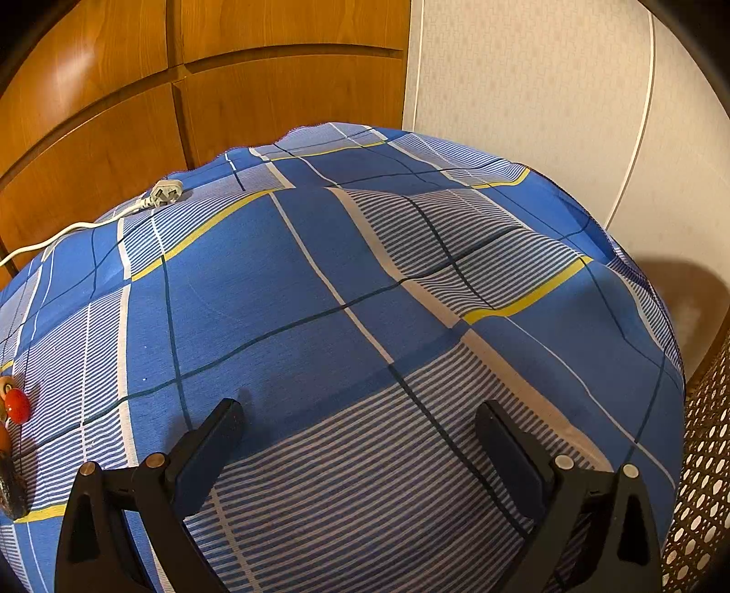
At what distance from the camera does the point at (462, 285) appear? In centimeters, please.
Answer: 16.8 centimeters
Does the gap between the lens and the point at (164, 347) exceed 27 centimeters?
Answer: nope
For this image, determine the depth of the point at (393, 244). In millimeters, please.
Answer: 178 millimeters
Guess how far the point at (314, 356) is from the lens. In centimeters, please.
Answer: 13.3 centimeters
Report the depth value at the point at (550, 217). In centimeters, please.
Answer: 24.8 centimeters
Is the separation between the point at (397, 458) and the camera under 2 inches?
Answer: nope
